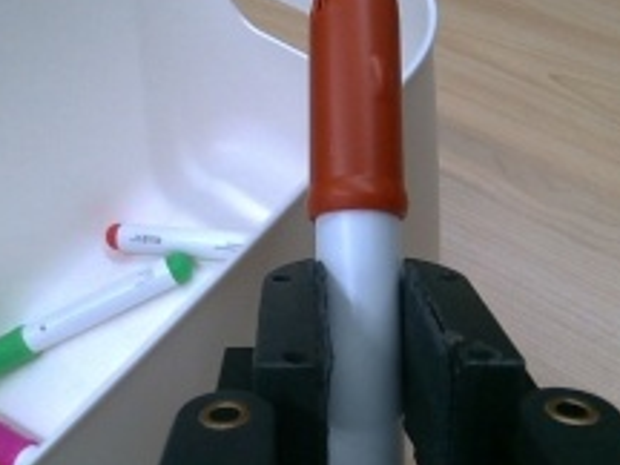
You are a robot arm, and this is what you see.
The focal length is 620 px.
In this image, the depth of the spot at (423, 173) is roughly 20.6 cm.
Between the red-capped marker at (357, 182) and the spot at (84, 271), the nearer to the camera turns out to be the red-capped marker at (357, 182).
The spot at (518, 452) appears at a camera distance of 7.1 cm.
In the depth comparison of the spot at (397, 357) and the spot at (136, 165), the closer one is the spot at (397, 357).
